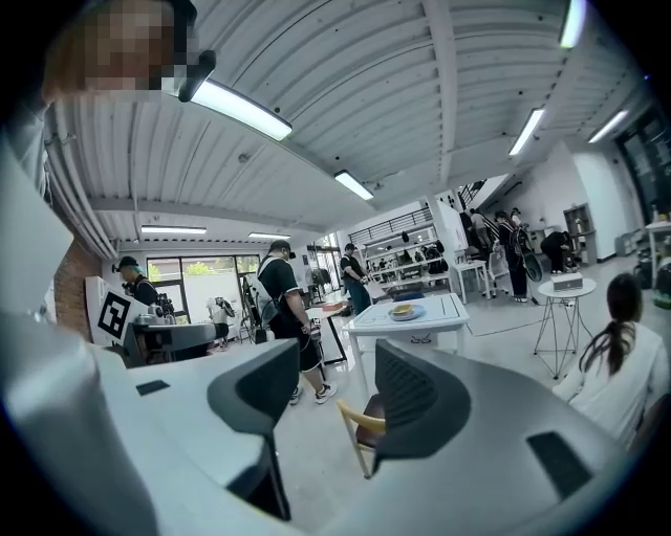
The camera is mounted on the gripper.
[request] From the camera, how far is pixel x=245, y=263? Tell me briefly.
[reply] In camera coordinates, pixel x=245, y=263 has a depth of 487.5 centimetres.
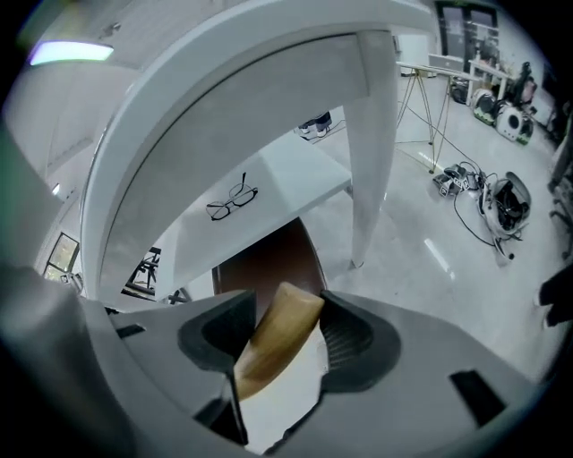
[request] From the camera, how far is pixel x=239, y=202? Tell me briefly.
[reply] In camera coordinates, pixel x=239, y=202 has a depth of 30.6 centimetres.
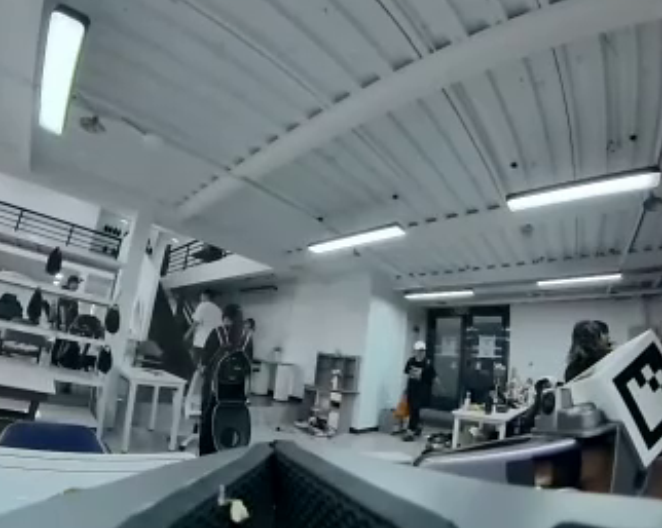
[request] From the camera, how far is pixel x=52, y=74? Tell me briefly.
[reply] In camera coordinates, pixel x=52, y=74 has a depth of 120.4 centimetres.
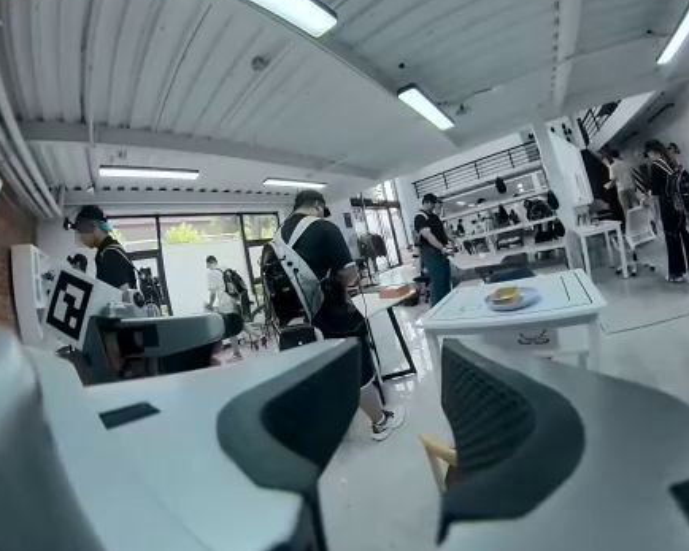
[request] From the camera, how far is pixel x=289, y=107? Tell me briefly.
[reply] In camera coordinates, pixel x=289, y=107 has a depth of 227.6 centimetres.
